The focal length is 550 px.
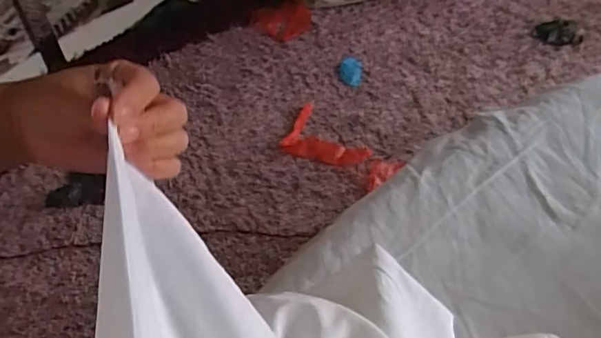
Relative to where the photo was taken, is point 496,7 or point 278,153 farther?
point 496,7

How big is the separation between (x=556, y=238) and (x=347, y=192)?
73.8 centimetres

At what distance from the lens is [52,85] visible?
32.5 centimetres

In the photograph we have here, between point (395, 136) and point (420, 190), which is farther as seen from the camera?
point (395, 136)

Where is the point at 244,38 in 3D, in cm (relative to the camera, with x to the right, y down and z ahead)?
(-19.0, -44.1, 184.7)

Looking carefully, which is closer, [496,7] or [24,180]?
[24,180]

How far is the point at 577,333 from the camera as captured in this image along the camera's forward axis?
66.6 cm

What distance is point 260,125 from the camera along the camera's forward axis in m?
1.613

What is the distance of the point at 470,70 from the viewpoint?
1.760 metres

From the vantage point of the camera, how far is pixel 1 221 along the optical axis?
1412 mm

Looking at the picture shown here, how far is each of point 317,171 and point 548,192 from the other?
0.761 m

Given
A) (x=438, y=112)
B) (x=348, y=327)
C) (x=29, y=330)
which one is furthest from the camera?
(x=438, y=112)

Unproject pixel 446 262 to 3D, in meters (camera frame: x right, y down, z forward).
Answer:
(0.197, 0.126, 0.736)

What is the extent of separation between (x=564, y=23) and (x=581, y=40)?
0.088 metres

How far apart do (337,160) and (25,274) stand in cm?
83.7

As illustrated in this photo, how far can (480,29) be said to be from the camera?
6.312 feet

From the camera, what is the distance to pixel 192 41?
5.999 ft

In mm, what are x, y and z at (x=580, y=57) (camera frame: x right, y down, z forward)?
(914, -363, 1785)

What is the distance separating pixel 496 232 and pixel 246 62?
1.187 meters

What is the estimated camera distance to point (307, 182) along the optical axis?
1.482 meters

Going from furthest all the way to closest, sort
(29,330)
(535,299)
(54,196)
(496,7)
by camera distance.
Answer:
(496,7)
(54,196)
(29,330)
(535,299)

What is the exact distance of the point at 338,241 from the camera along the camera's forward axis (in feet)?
2.532

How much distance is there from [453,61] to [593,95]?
896mm
